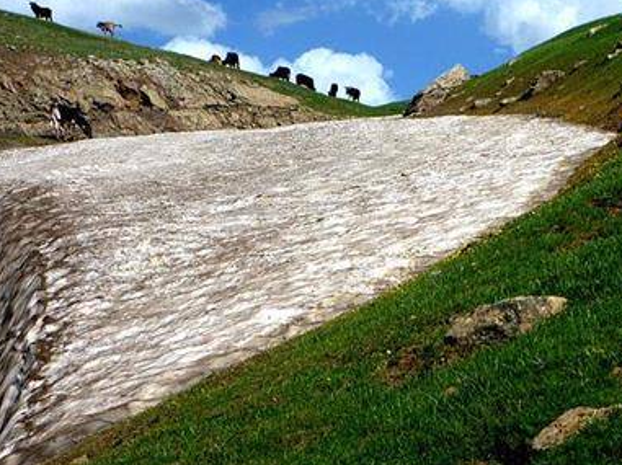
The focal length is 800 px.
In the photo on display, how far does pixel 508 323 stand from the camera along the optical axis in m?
12.3

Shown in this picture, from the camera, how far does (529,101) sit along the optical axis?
196 ft

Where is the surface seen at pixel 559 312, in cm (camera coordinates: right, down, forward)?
(377, 122, 1226)

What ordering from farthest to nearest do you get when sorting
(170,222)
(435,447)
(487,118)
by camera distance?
(487,118) → (170,222) → (435,447)

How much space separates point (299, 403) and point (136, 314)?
1130cm

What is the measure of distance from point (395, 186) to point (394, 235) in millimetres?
9031

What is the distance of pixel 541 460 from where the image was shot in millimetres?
8368

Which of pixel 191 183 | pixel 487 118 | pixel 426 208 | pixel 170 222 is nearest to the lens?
pixel 426 208

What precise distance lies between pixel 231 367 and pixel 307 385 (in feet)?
13.4

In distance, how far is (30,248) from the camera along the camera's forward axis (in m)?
30.1

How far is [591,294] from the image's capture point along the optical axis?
12.4 metres

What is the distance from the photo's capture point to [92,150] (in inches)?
2625

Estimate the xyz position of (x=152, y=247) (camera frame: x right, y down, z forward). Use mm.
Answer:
(-5851, 543, 29297)

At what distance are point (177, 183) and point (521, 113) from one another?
26.6 m

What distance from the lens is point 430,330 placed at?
44.9 feet

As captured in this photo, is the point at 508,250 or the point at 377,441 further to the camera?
the point at 508,250

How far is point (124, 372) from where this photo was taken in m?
18.9

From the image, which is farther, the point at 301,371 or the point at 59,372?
the point at 59,372

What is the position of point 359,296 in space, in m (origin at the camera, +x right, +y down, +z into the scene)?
(1.21, 1.58, 19.87)

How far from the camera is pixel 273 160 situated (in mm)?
49417

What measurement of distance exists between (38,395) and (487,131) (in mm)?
35630

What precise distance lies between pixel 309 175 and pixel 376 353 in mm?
27481

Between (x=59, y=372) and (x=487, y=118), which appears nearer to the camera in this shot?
(x=59, y=372)
